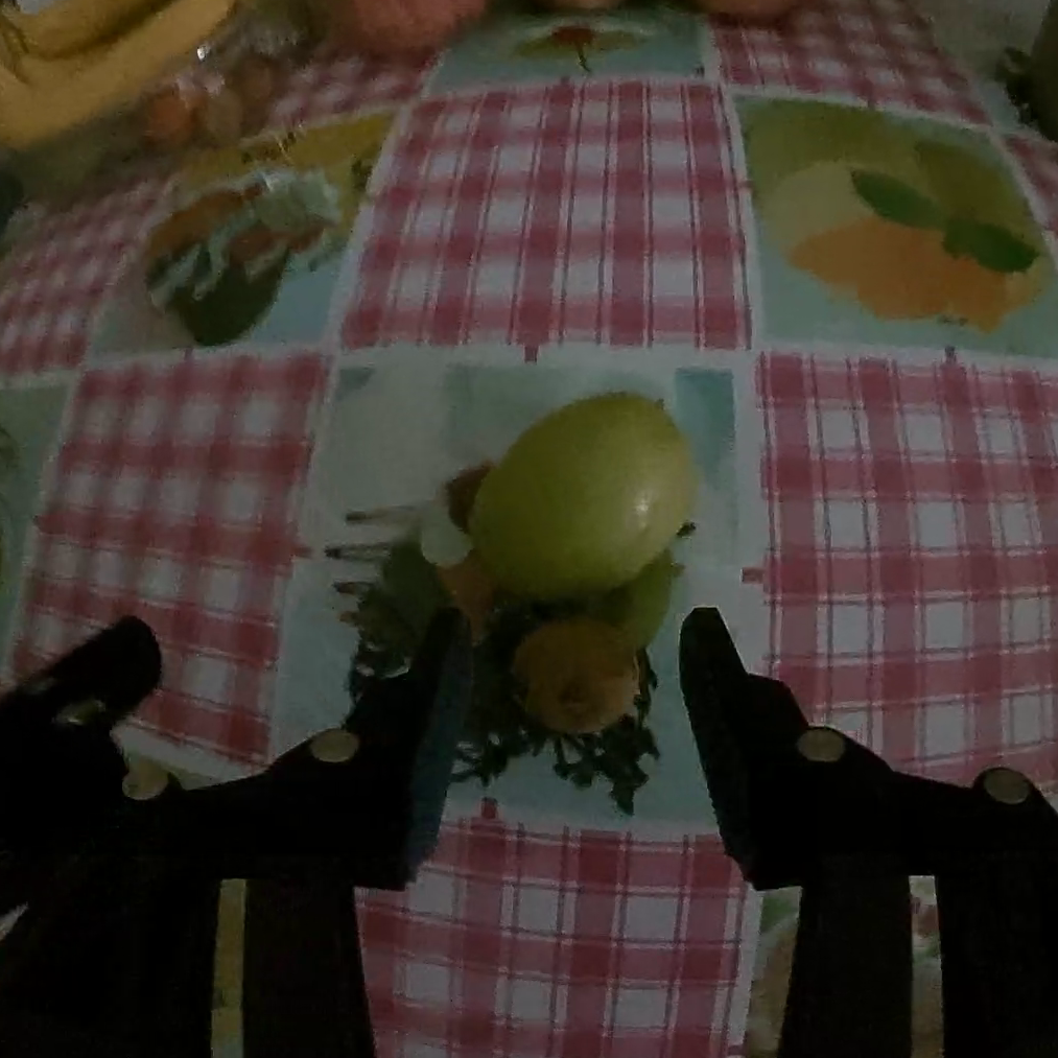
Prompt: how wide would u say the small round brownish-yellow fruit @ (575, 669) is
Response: 2.6 cm.

